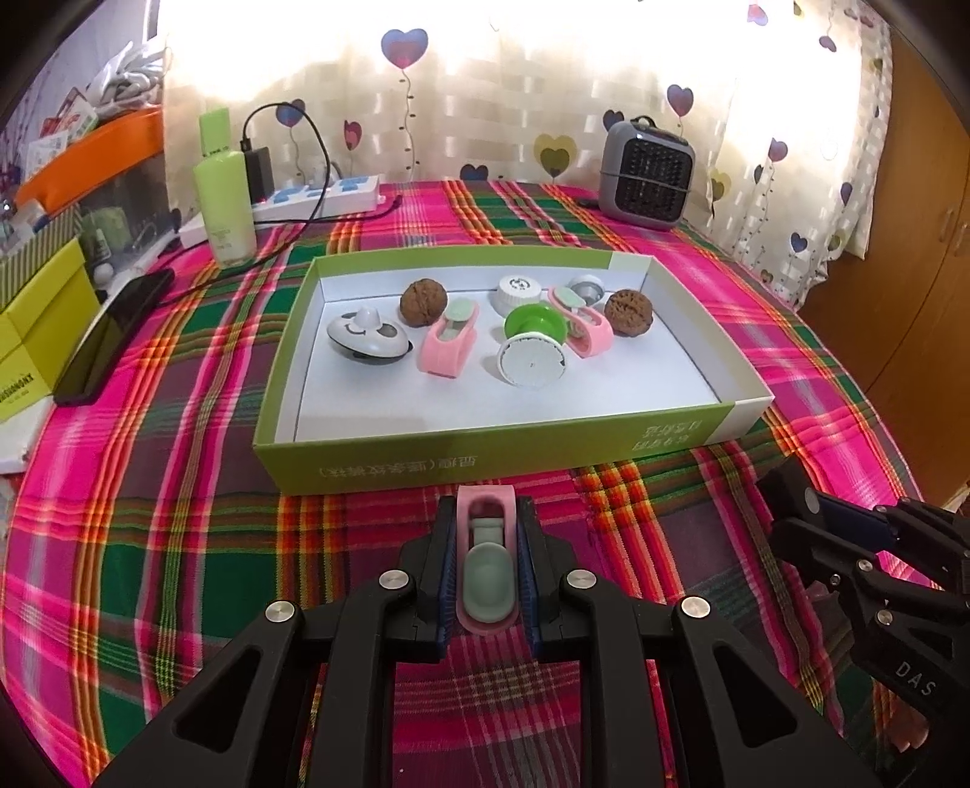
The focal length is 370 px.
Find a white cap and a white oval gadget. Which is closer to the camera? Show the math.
White cap: pixel (516, 291), depth ~ 21.5 cm
White oval gadget: pixel (530, 359), depth ~ 17.3 cm
Comparison: 17.3 < 21.5
Closer: white oval gadget
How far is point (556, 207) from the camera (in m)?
0.40
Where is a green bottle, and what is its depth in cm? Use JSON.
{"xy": [220, 182], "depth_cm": 20.8}
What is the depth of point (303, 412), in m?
0.17
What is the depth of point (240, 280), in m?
0.25
